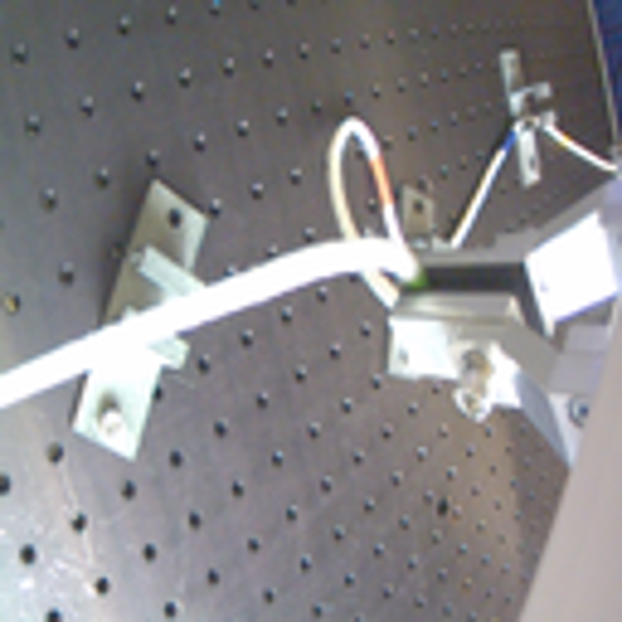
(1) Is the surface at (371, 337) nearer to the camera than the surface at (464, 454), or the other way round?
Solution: The surface at (371, 337).
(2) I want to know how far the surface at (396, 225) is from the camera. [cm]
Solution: I'd say 30.3 centimetres.
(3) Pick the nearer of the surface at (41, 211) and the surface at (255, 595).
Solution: The surface at (41, 211).
